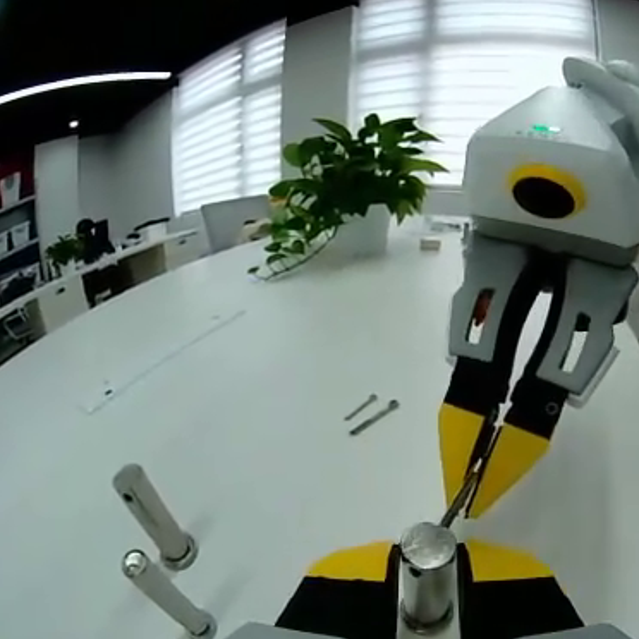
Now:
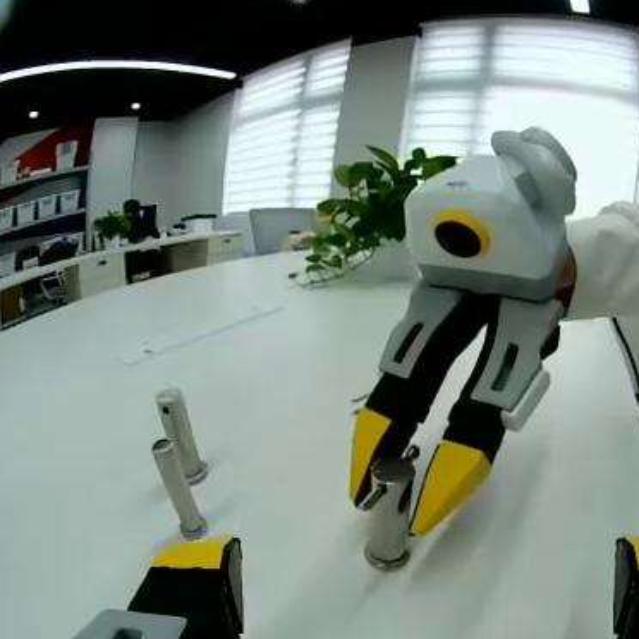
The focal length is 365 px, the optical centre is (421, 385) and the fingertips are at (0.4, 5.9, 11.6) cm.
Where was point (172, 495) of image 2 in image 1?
[160, 602]
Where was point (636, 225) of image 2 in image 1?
out of view
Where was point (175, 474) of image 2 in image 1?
[155, 583]
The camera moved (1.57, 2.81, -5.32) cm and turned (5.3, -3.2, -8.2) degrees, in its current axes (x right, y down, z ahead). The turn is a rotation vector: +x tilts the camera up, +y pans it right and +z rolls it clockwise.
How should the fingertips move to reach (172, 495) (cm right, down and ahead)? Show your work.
Match in image 1: (160, 602)
Lens distortion: too large to triangulate
Estimated depth ≈ 15.8 cm
Right of the camera ≈ -13.5 cm
Down from the camera ≈ 6.0 cm
From the fingertips = (right, down, depth) − fingertips = (-13.5, 6.0, 15.8) − (0.4, 5.9, 11.6) = (-13.9, 0.1, 4.2) cm
Between the fingers? no
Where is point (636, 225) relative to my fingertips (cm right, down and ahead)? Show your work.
Match in image 1: out of view, so can't triangulate
Estimated depth ≈ 21.0 cm
Right of the camera ≈ 15.4 cm
Down from the camera ≈ -11.4 cm
From the fingertips = (right, down, depth) − fingertips = (15.4, -11.4, 21.0) − (0.4, 5.9, 11.6) = (15.0, -17.3, 9.4) cm
Between the fingers? no
